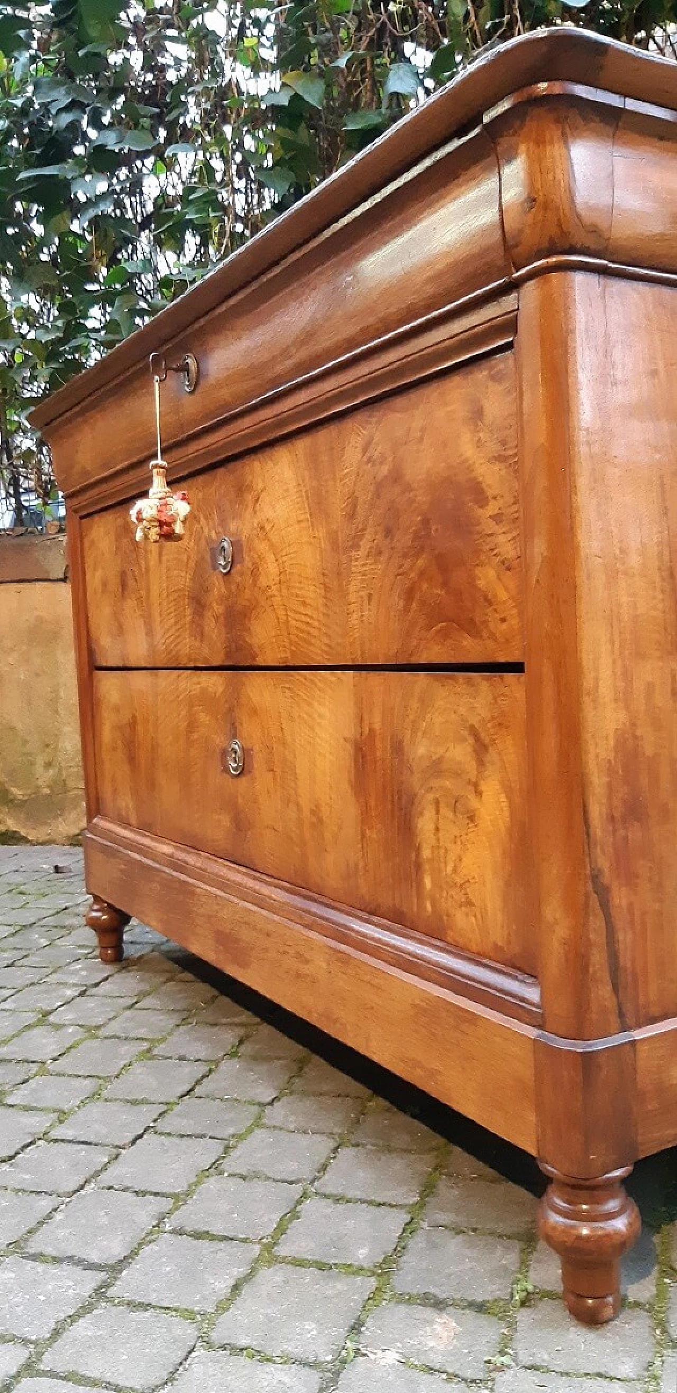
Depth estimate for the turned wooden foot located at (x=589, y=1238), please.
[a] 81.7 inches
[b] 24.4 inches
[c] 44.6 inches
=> c
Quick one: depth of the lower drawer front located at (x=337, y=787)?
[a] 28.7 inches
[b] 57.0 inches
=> b
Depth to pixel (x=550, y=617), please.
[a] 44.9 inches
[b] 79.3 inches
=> a
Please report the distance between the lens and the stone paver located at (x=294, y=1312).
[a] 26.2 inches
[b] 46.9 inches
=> b
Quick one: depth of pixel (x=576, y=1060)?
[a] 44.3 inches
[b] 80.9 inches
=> a
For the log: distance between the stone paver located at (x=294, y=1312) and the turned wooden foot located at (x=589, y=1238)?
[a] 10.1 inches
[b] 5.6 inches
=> a
